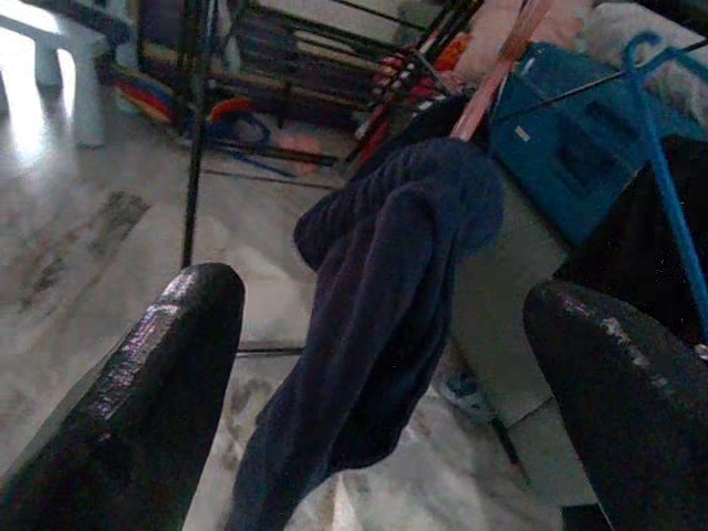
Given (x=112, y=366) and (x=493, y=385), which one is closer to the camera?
(x=112, y=366)

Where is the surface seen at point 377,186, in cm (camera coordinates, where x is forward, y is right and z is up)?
(31.6, 1.5, 5.4)

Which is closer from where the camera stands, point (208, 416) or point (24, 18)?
point (208, 416)

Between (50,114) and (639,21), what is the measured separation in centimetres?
141.1

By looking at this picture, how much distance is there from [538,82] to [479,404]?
70.1cm

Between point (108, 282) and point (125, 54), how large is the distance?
629 millimetres

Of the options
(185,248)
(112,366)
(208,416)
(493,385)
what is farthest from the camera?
(493,385)

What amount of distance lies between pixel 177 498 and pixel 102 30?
4.181ft

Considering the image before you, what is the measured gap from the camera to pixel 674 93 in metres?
0.849

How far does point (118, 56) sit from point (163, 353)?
4.382 ft

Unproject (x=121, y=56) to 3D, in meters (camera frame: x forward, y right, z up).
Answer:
(1.143, -0.602, 0.529)

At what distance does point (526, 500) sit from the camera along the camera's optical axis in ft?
3.016

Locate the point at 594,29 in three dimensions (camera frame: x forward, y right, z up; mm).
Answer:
(1016, 541, 534)

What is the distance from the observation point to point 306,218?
39.0 cm

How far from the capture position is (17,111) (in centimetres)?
113.2

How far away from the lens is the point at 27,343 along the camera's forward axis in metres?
0.775

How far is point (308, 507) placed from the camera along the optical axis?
76.2 cm

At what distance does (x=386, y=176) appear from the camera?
313 mm

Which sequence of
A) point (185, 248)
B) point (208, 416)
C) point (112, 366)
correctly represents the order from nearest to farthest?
1. point (112, 366)
2. point (208, 416)
3. point (185, 248)

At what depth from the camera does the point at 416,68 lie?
109.5 cm

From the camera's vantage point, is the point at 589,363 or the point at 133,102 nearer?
the point at 589,363

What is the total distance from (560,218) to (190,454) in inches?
36.08

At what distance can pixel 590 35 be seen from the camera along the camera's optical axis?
1.033 m
